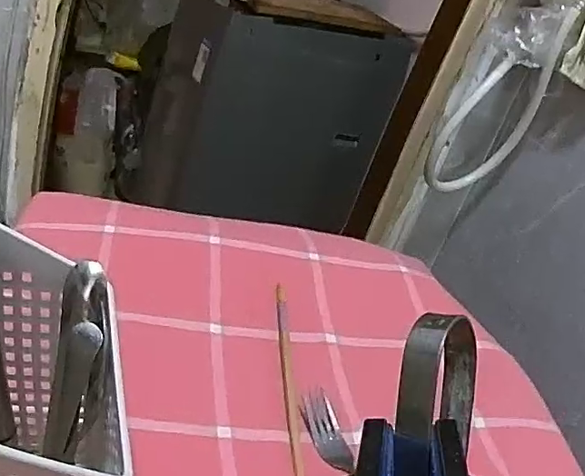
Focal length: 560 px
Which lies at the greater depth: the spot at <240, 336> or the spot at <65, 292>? the spot at <240, 336>
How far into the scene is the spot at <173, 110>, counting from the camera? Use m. 1.452 m
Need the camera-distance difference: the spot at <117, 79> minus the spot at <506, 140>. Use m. 0.798 m
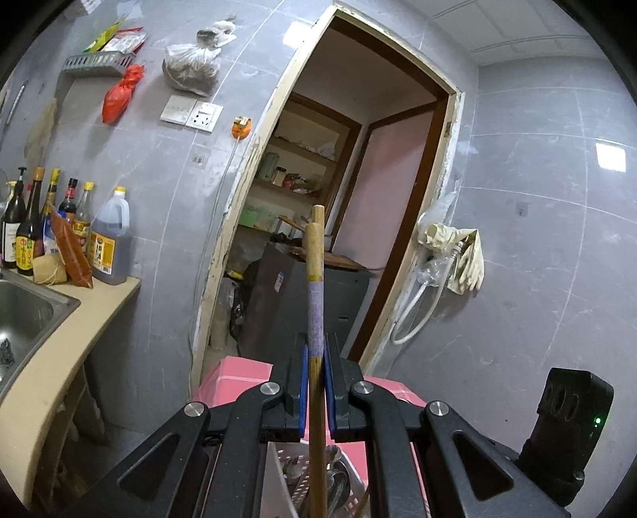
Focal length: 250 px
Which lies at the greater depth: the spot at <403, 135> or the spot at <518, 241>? the spot at <403, 135>
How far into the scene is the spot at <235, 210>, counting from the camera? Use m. 0.665 m
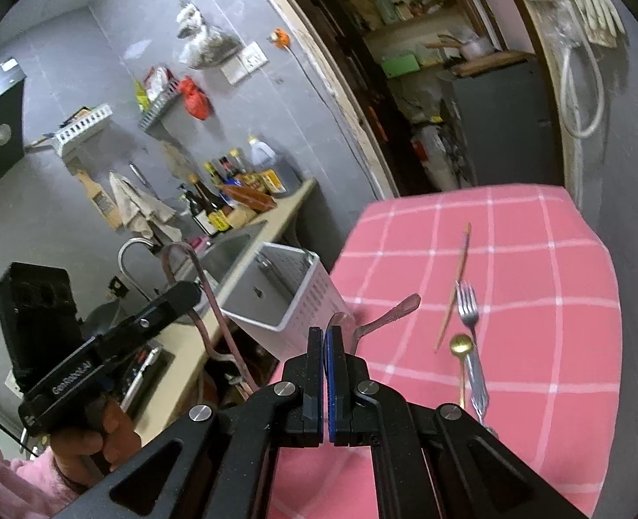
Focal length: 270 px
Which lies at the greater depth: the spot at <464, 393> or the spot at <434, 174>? the spot at <434, 174>
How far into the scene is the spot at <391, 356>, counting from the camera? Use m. 0.324 m
